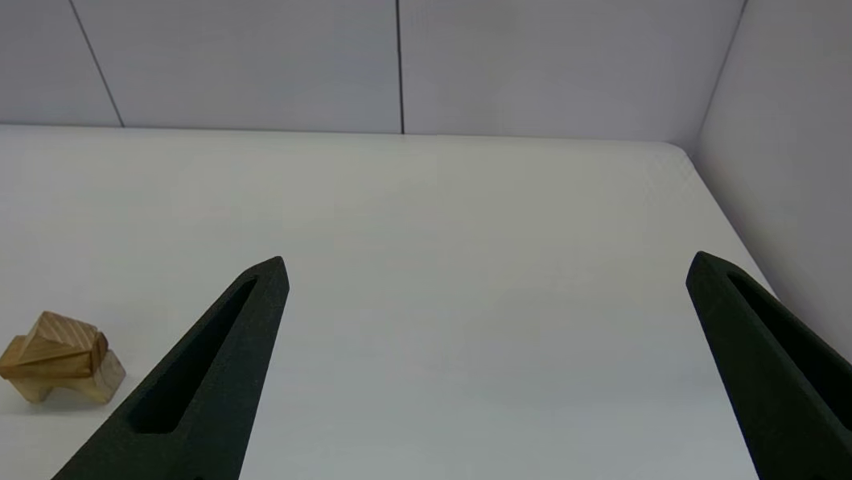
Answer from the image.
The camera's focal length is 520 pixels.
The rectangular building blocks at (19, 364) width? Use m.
About 0.068 metres
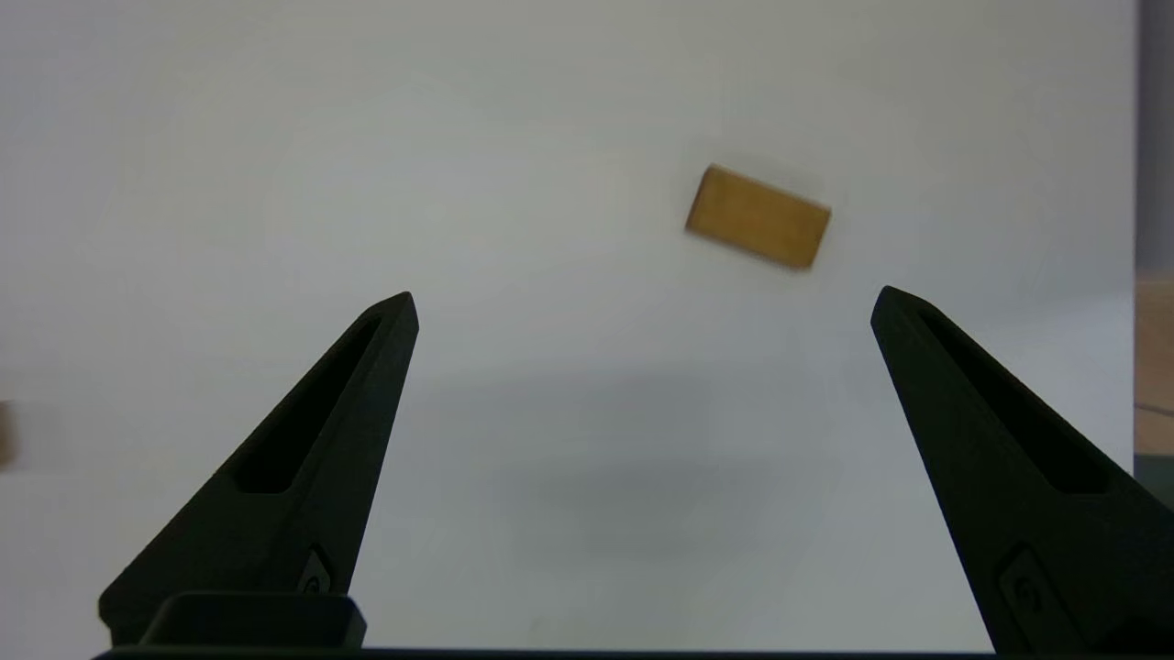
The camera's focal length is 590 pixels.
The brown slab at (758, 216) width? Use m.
About 0.036 metres
